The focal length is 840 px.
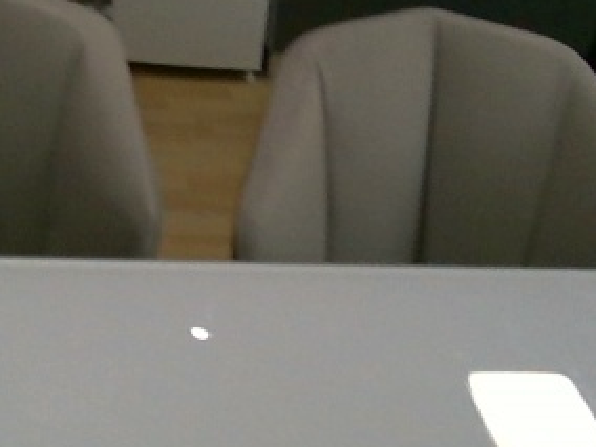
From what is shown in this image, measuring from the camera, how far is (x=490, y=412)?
66.8 centimetres

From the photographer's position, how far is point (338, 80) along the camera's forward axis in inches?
38.65

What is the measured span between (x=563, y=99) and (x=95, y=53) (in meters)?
0.547

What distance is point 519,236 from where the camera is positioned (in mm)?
1045

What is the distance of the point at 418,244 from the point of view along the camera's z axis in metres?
1.048

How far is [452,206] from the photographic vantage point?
103.1 cm

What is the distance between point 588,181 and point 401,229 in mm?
215

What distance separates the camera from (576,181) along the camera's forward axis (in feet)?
3.350

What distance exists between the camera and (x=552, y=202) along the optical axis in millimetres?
1032

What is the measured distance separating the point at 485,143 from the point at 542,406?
41.2 cm

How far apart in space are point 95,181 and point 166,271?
156mm

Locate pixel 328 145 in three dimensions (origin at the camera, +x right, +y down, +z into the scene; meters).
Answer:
(0.032, -0.087, 0.975)

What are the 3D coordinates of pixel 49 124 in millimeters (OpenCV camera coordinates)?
(-273, -109, 901)

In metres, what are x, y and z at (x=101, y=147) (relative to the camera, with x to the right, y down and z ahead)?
(-0.209, -0.080, 0.880)

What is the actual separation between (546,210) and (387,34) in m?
0.280

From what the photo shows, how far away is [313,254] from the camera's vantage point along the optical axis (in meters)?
0.959

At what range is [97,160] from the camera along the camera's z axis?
34.56 inches
